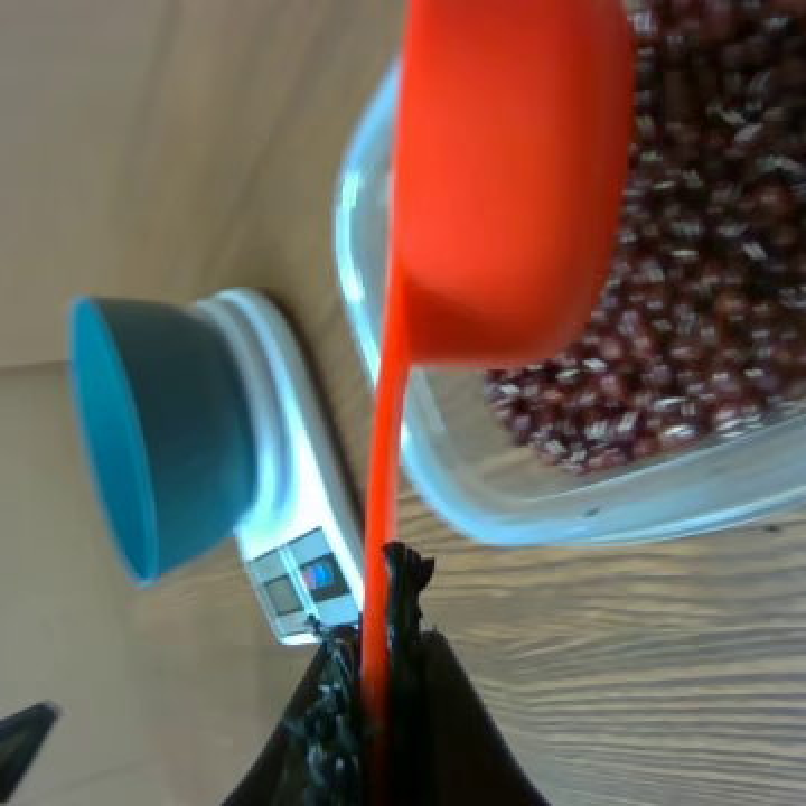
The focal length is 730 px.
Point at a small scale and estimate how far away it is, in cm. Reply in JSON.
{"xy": [301, 527], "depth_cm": 40.7}
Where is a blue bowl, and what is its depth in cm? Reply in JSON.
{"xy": [160, 401], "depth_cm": 35.1}
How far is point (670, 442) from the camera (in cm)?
15.5
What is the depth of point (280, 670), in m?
0.551
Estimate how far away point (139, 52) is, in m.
0.532
